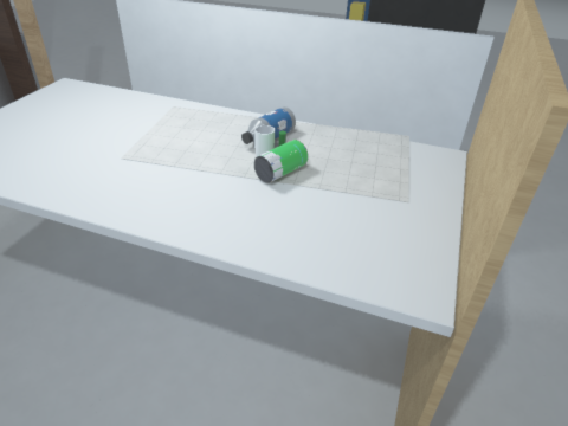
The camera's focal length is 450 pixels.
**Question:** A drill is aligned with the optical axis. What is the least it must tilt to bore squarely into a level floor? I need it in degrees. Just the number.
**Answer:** 52

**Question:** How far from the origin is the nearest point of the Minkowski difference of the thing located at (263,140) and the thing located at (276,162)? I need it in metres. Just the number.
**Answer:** 0.03

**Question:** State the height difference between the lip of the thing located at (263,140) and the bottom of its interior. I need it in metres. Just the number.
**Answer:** 0.07

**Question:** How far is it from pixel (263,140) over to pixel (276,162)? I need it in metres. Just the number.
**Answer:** 0.11

